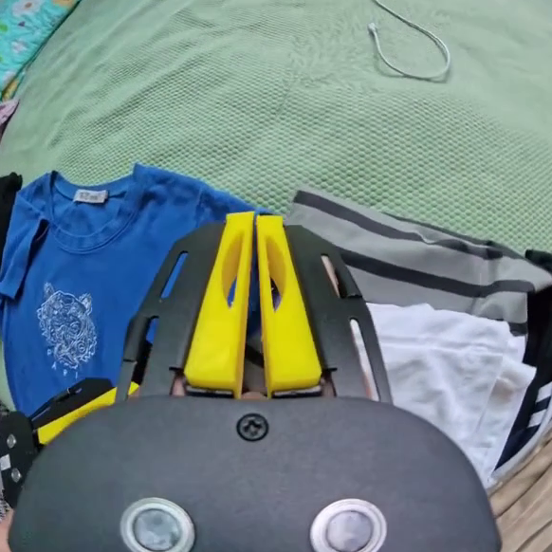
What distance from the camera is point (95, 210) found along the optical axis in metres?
0.297

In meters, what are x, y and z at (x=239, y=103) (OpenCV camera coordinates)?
(-0.044, -0.208, 0.276)

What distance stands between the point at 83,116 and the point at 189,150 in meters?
0.251

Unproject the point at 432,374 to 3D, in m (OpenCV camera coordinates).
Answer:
(0.110, 0.073, 0.166)

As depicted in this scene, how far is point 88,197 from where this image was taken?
29.7cm

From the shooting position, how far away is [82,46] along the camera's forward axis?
36.1 cm

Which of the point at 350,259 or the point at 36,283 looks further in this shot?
the point at 36,283

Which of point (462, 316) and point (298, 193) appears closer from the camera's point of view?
point (462, 316)

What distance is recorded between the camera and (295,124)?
10.57 inches

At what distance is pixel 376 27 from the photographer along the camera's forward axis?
258 mm

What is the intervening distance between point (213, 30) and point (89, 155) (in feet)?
0.936

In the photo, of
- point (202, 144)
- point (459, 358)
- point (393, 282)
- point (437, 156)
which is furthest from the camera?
point (202, 144)

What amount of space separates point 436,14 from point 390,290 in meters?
0.449

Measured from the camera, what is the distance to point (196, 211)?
266 mm

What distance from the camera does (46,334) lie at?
1.003ft

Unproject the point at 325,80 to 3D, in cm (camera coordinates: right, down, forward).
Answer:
(6.4, -23.5, 26.3)

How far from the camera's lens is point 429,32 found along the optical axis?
0.241 meters

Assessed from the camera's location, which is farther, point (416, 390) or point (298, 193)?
point (298, 193)

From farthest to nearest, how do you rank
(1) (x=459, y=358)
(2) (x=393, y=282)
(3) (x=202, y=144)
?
(3) (x=202, y=144)
(2) (x=393, y=282)
(1) (x=459, y=358)

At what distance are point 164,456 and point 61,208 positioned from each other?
0.421m

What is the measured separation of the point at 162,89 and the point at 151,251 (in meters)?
0.240

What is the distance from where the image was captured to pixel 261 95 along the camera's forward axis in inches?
10.75

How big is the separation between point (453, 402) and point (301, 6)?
552mm
